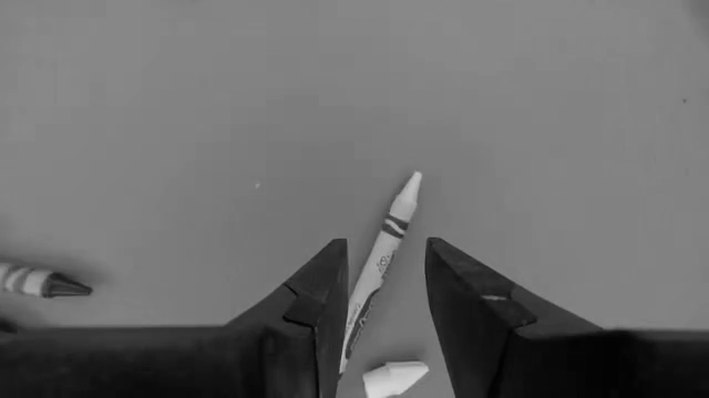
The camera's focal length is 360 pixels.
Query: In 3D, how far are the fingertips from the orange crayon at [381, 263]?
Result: 2.3 centimetres
